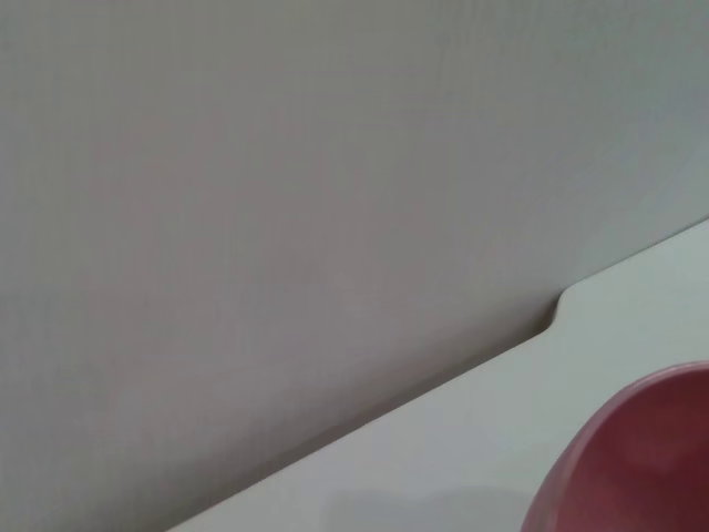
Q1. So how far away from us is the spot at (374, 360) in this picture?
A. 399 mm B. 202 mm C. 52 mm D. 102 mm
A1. A

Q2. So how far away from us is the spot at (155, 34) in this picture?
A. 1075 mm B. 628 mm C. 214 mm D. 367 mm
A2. C

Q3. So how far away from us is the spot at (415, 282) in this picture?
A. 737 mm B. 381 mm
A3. B

